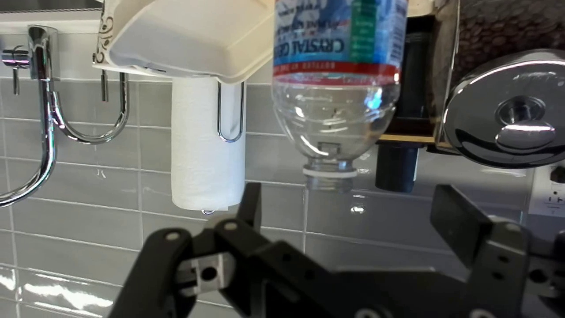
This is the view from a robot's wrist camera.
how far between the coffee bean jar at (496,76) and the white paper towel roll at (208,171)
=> 40.5 cm.
